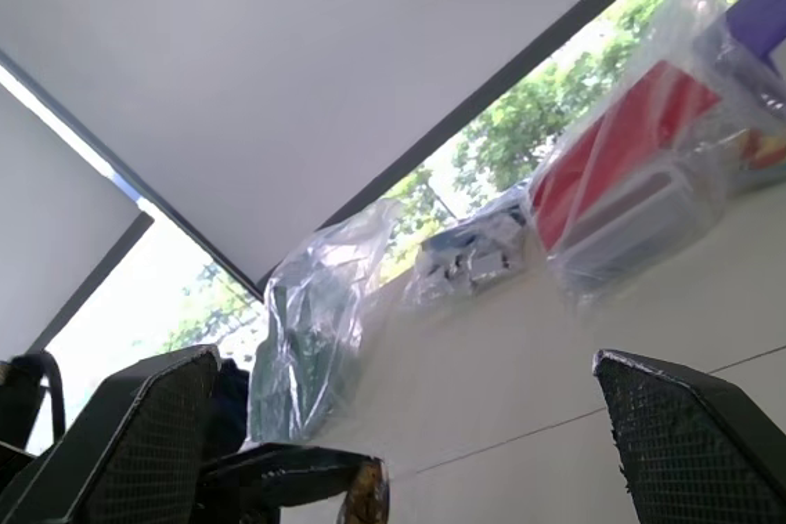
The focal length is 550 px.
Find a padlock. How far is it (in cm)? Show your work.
Location: (361, 506)
Edge pixels: (344, 502), (388, 514)
Span in pixels = sqrt((388 - 344)**2 + (514 - 502)**2) = 46 px
True span ~ 1.4 cm
Depth = focal length * true span / span in pixels = 550 * 1.4 / 46 = 16.7 cm
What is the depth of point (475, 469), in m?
0.352
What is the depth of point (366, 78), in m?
0.739
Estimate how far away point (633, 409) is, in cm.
8.8
